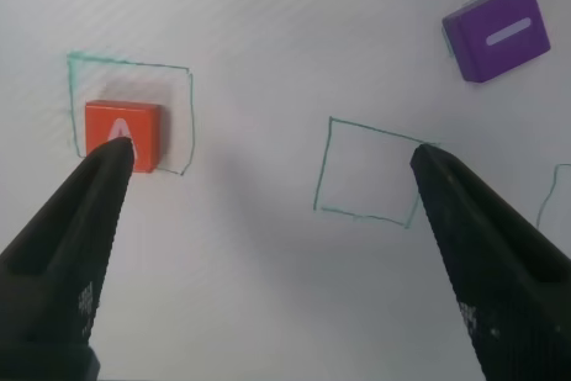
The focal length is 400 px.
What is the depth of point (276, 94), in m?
0.183
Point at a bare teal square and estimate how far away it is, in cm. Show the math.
Pixel: (368, 172)
Opposite edges: (362, 217), (379, 130)
Size in the image = sqrt((379 - 362)^2 + (217 - 130)^2) = 89 px
True size ≈ 4.4 cm
Distance = focal length * true size / size in the image = 400 * 4.4 / 89 = 19.8 cm
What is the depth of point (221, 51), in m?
0.178
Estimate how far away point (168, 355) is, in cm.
22.6
